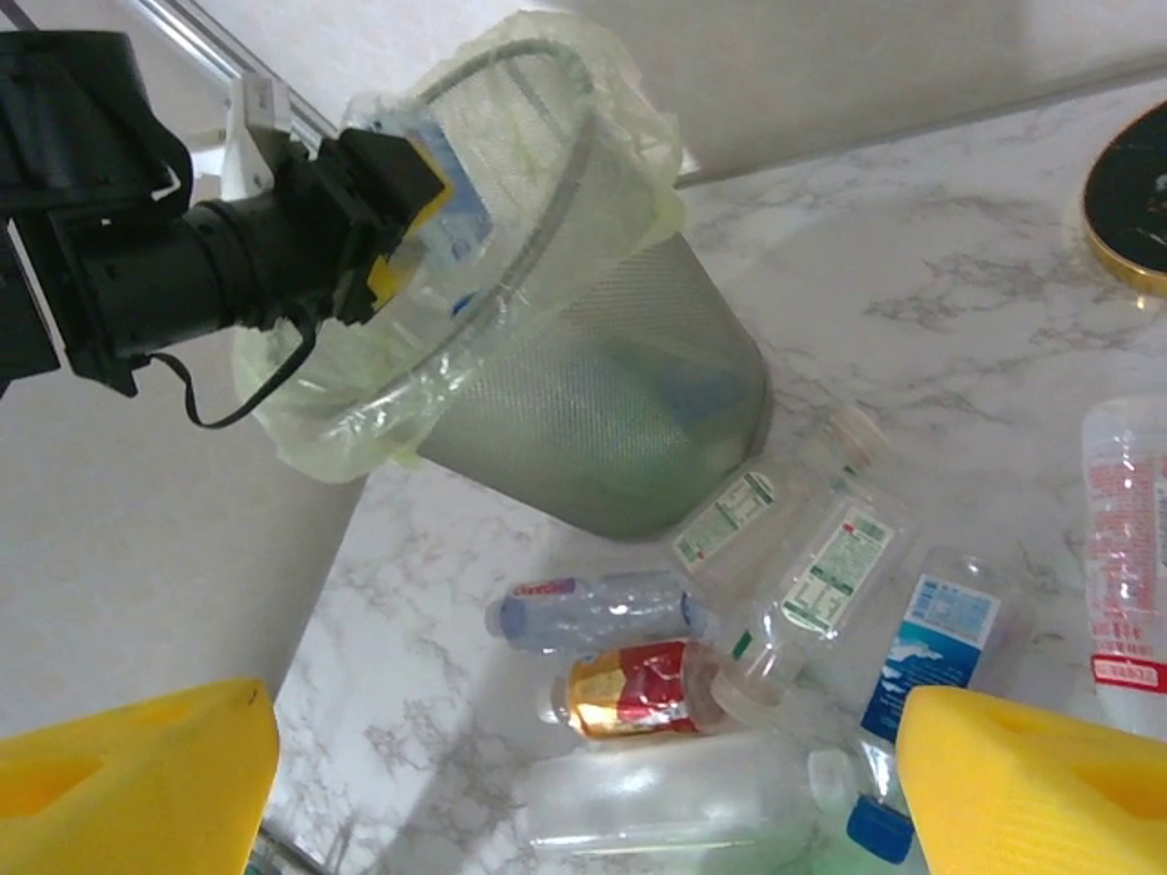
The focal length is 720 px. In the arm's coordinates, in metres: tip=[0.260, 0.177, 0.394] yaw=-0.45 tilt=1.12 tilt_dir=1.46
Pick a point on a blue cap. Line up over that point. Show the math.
Blue cap: at (881, 830)
Where the gripper would land: (1027, 864)
Offset right in the picture ≈ -0.057 m
Offset up in the picture ≈ 0.016 m
Picture right, in the arm's axes = (cos(yaw), sin(yaw)) = (cos(-0.45), sin(-0.45)) = (0.900, -0.435)
Picture up, in the arm's axes = (-sin(yaw), cos(yaw)) = (0.435, 0.900)
Move = offset right × picture right + offset up × picture up = -0.057 × (0.900, -0.435) + 0.016 × (0.435, 0.900) = (-0.044, 0.039) m
New position = tip + move = (0.260, 0.177) + (-0.044, 0.039) = (0.216, 0.216) m
Distance to move = √((-0.044)² + 0.039²) = 0.059 m
Lined up already (within 0.02 m)? 0.059 ≥ 0.02, so no
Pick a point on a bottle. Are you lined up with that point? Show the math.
Bottle: at (602, 611)
Where the gripper would land: (1027, 864)
Offset right in the picture ≈ -0.221 m
Offset up in the picture ≈ 0.163 m
Picture right, in the arm's axes = (cos(yaw), sin(yaw)) = (cos(-0.45), sin(-0.45)) = (0.900, -0.435)
Picture up, in the arm's axes = (-sin(yaw), cos(yaw)) = (0.435, 0.900)
Move = offset right × picture right + offset up × picture up = -0.221 × (0.900, -0.435) + 0.163 × (0.435, 0.900) = (-0.128, 0.243) m
New position = tip + move = (0.260, 0.177) + (-0.128, 0.243) = (0.132, 0.420) m
Distance to move = √((-0.128)² + 0.243²) = 0.275 m
Lined up (within 0.02 m)? 0.275 ≥ 0.02, so no
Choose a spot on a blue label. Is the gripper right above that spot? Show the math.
Blue label: at (950, 618)
Where the gripper would land: (1027, 864)
Offset right in the picture ≈ 0.004 m
Offset up in the picture ≈ 0.109 m
Picture right, in the arm's axes = (cos(yaw), sin(yaw)) = (cos(-0.45), sin(-0.45)) = (0.900, -0.435)
Picture up, in the arm's axes = (-sin(yaw), cos(yaw)) = (0.435, 0.900)
Move = offset right × picture right + offset up × picture up = 0.004 × (0.900, -0.435) + 0.109 × (0.435, 0.900) = (0.051, 0.096) m
New position = tip + move = (0.260, 0.177) + (0.051, 0.096) = (0.311, 0.273) m
Distance to move = √(0.051² + 0.096²) = 0.109 m
Lined up (within 0.02 m)? 0.109 ≥ 0.02, so no
